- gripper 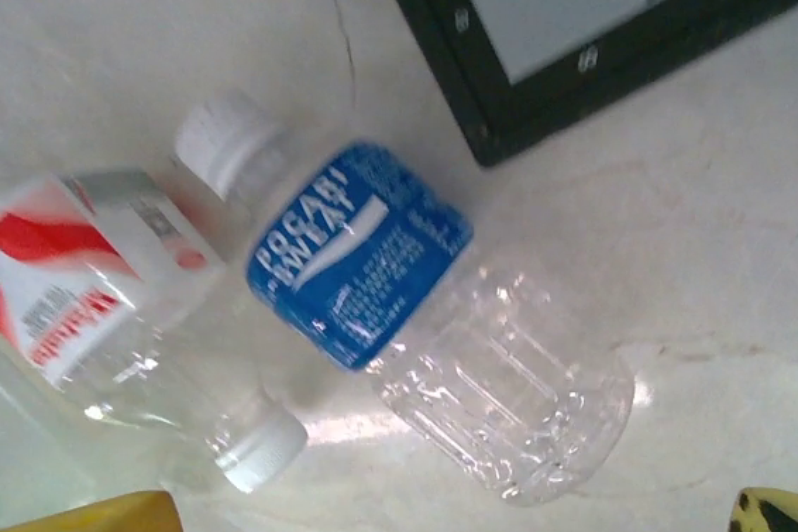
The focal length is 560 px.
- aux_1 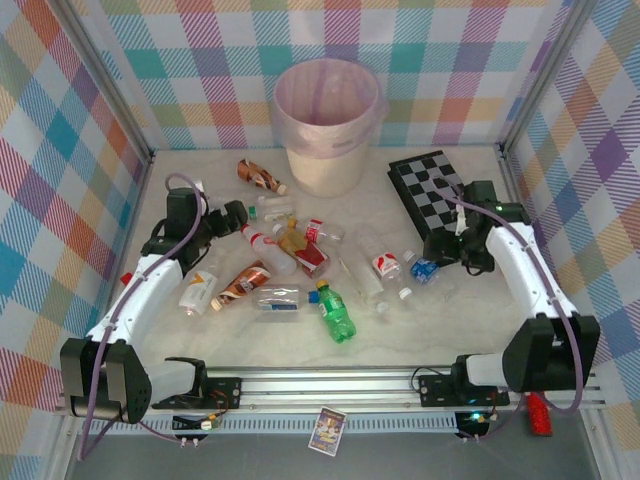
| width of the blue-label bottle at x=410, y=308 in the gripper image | 5.9 cm. |
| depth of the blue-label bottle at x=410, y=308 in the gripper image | 16.0 cm. |
